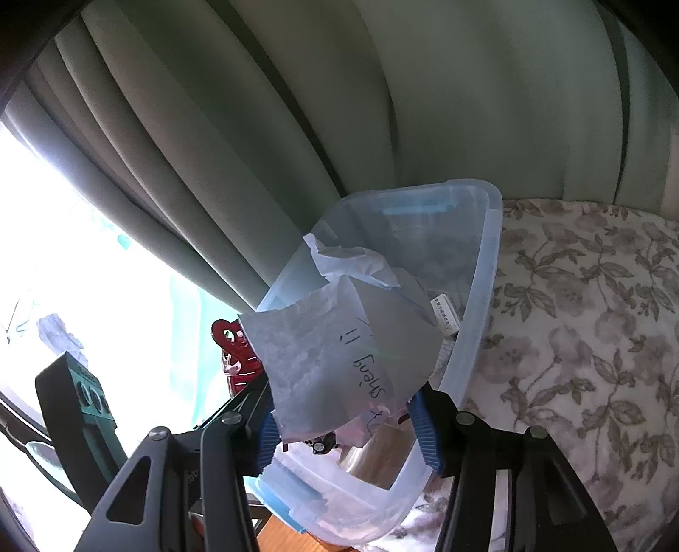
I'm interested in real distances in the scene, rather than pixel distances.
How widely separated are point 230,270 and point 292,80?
0.953 feet

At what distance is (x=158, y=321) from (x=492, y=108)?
1438mm

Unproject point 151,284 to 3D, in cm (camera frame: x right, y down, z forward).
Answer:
(-92.2, -6.3, 101.5)

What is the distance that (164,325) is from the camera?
1.089m

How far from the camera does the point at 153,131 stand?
0.163 meters

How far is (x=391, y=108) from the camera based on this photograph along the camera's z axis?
32.2 centimetres

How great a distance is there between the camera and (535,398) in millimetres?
207

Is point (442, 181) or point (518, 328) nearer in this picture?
point (518, 328)

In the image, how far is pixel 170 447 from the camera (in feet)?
0.201

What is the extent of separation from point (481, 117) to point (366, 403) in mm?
386

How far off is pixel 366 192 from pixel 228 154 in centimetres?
16.7

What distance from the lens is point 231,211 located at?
24.4 cm

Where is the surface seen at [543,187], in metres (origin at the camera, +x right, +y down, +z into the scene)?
(0.333, -0.182, 0.311)

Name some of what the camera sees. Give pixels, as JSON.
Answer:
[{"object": "floral cloth", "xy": [586, 323]}, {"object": "window", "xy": [85, 254]}]

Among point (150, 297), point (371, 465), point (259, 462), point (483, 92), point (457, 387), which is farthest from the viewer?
point (150, 297)

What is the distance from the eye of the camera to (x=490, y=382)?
24.8 centimetres

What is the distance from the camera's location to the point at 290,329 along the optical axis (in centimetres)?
10.4

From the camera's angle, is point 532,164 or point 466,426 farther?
point 532,164
